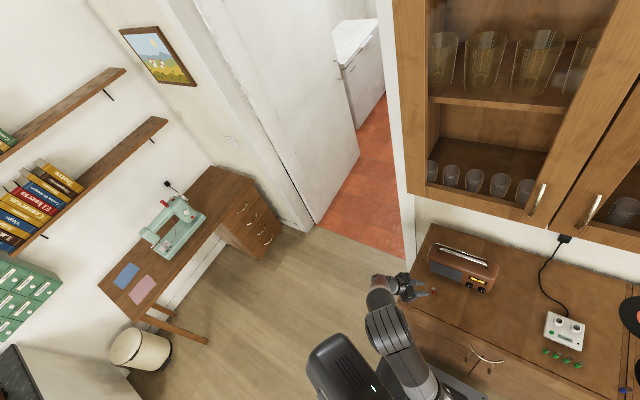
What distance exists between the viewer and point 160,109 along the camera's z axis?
2.052m

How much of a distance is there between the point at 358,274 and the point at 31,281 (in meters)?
2.055

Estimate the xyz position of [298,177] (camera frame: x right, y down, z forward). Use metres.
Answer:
(-0.171, -0.178, 2.266)

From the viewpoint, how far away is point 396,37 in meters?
0.558

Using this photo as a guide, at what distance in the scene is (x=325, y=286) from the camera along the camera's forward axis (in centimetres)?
233.2

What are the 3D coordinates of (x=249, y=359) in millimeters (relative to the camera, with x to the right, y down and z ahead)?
(-531, 1201, 2151)

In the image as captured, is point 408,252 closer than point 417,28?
No

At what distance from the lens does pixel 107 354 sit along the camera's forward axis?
2220 millimetres

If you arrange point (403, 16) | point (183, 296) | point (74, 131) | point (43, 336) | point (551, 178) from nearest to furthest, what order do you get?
point (403, 16) < point (551, 178) < point (74, 131) < point (43, 336) < point (183, 296)

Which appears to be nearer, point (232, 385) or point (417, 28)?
point (417, 28)

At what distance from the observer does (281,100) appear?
1887 millimetres

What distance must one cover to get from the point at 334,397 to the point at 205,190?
2076 millimetres

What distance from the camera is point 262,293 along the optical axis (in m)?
2.454

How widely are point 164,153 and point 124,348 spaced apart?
1446 millimetres

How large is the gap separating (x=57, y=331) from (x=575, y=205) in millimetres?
2775

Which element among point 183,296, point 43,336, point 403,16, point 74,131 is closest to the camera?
point 403,16

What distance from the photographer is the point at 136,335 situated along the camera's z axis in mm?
2117

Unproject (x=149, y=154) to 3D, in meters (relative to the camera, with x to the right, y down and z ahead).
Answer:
(-1.238, -0.330, 2.074)

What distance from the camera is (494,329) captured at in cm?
111.4

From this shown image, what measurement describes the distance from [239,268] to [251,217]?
62.8 centimetres

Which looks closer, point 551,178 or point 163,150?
point 551,178

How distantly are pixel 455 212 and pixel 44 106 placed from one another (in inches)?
87.40

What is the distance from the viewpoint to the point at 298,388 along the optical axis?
6.378ft
